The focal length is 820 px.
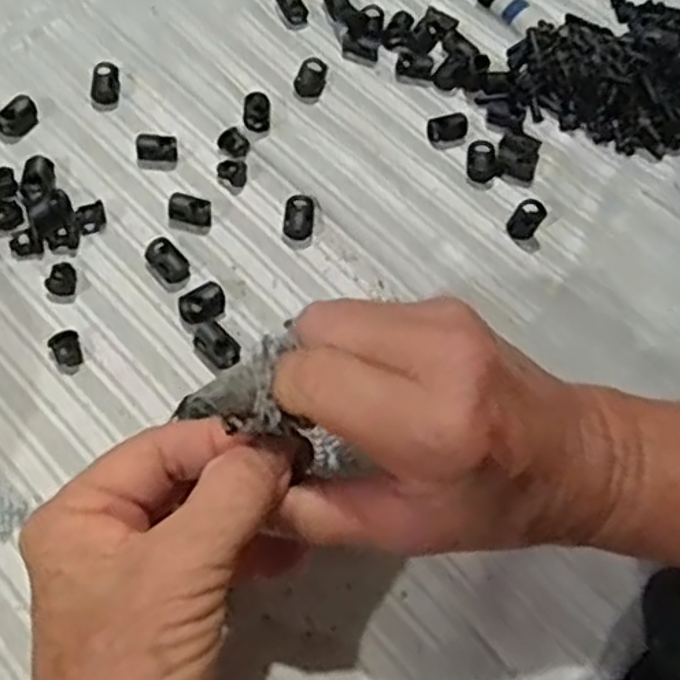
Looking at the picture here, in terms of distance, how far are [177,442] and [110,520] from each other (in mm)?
33

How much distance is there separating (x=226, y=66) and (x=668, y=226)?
235 mm

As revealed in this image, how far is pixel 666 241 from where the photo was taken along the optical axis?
15.85 inches

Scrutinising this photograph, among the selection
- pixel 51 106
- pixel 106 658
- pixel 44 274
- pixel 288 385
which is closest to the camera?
pixel 106 658

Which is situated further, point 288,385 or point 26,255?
point 26,255

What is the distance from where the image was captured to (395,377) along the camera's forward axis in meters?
0.242

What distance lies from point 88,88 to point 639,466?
0.999 feet

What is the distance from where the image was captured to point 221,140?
397mm

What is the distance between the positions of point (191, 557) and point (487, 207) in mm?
237

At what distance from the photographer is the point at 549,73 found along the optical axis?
0.430m

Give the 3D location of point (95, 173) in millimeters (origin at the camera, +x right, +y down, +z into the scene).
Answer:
(-117, -80, 382)

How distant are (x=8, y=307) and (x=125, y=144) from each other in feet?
0.324

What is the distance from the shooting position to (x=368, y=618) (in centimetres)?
31.9

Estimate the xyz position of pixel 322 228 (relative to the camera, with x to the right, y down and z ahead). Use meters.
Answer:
(-0.008, -0.054, 0.389)

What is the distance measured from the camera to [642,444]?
0.925ft

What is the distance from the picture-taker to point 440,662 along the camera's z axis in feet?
1.032

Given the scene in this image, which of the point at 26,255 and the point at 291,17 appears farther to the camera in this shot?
the point at 291,17

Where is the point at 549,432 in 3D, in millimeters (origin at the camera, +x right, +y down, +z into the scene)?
(63, 27, 261)

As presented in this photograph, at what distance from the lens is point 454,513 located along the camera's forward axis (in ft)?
0.837

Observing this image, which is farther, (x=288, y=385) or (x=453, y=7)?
(x=453, y=7)

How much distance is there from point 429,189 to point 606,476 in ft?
0.579

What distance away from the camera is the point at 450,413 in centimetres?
23.6

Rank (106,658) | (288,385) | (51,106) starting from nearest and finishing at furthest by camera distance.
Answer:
(106,658), (288,385), (51,106)
